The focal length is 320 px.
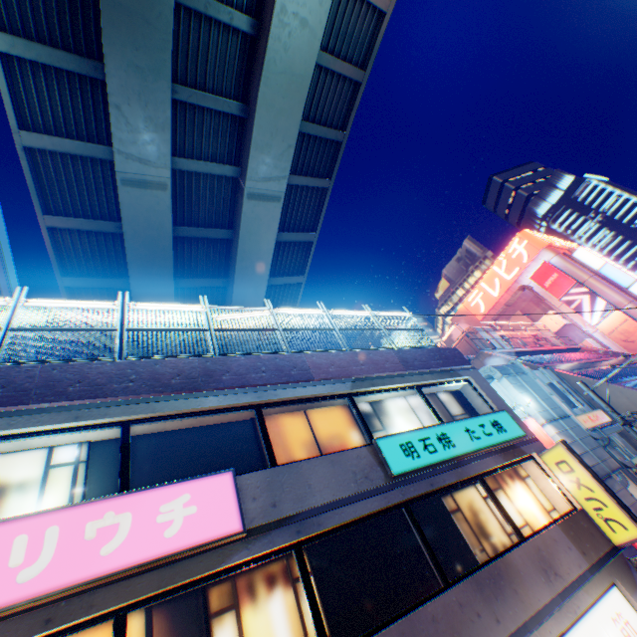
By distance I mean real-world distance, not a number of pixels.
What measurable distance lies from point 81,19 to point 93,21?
1.18ft

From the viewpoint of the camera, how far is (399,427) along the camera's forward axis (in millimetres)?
9539

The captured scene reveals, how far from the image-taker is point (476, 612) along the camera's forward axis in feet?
19.4

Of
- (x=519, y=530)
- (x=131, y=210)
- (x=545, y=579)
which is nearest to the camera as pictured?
(x=545, y=579)

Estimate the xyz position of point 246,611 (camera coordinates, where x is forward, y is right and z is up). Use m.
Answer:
(5.28, -1.20, -4.86)

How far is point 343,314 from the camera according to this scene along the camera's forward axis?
12125 mm

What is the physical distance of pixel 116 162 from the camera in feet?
43.2

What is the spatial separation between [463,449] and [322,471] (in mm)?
4340

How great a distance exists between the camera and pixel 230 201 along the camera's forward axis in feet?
57.7

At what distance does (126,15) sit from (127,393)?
40.9ft

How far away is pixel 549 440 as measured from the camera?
13258 millimetres

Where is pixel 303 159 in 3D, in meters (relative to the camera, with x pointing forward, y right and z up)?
(17.61, -0.85, 8.78)

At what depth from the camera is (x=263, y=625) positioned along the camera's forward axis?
206 inches

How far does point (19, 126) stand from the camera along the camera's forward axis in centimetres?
1252

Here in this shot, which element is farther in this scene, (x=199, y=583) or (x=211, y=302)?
(x=211, y=302)

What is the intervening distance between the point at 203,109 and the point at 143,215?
5.50 metres

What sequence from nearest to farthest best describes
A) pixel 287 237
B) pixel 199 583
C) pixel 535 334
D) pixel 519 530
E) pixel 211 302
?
pixel 199 583 → pixel 519 530 → pixel 287 237 → pixel 211 302 → pixel 535 334

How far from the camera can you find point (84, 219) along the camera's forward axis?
1535 centimetres

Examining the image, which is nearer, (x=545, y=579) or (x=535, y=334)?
(x=545, y=579)

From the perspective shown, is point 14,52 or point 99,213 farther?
point 99,213

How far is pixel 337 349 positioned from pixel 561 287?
39.1m

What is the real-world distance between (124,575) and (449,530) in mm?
6826

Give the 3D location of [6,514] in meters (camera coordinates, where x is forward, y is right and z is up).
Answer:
(5.14, -5.03, -3.15)
